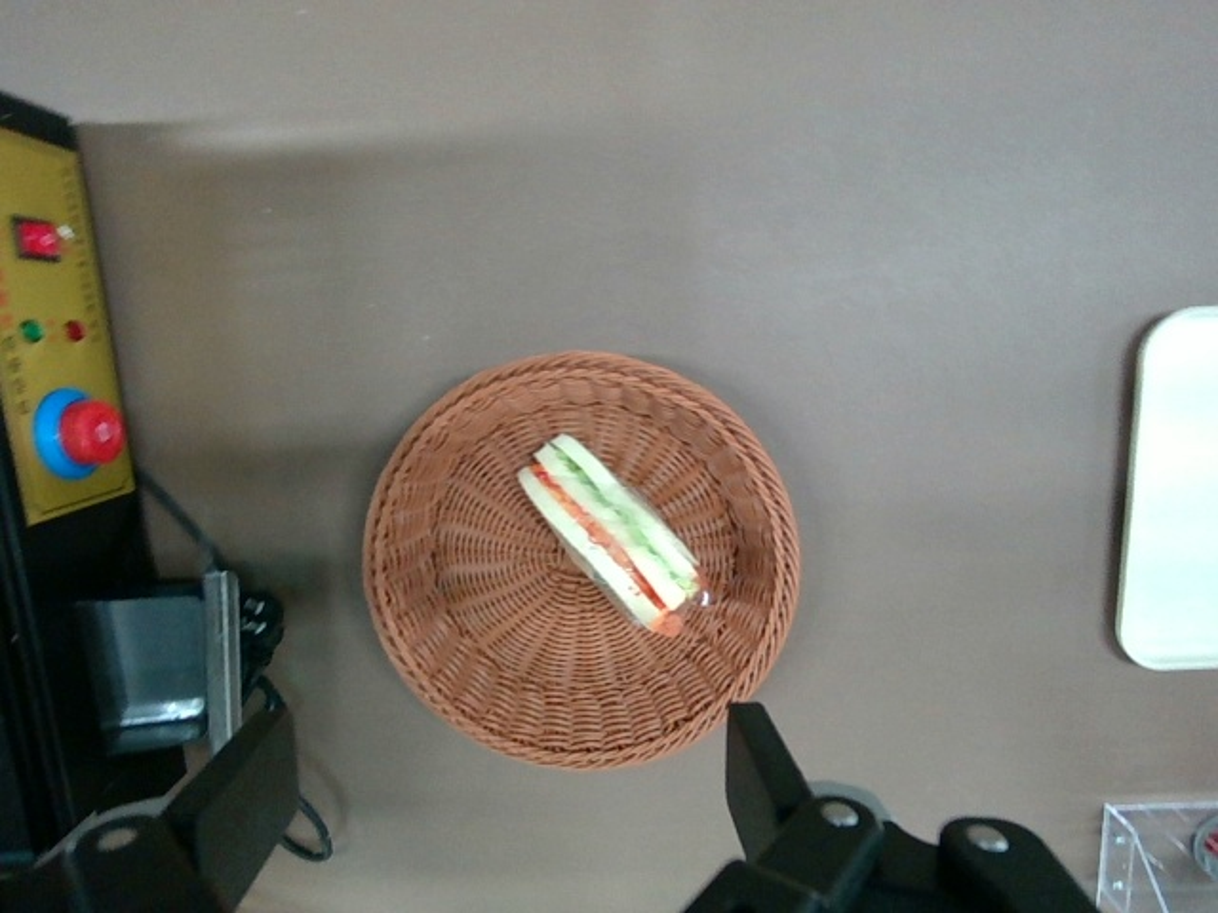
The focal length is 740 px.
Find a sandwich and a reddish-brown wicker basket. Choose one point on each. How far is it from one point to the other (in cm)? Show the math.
Sandwich: at (615, 537), depth: about 45.5 cm
Reddish-brown wicker basket: at (501, 636), depth: about 55.0 cm
Offset in the image plane: about 11.9 cm
Depth offset = 55.0 - 45.5 = 9.5 cm
Straight-line distance = sqrt(offset in the image plane^2 + depth offset^2) = sqrt(11.9^2 + 9.5^2) = 15.2 cm
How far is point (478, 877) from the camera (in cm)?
60.0
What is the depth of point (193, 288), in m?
0.518
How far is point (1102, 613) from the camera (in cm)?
55.1
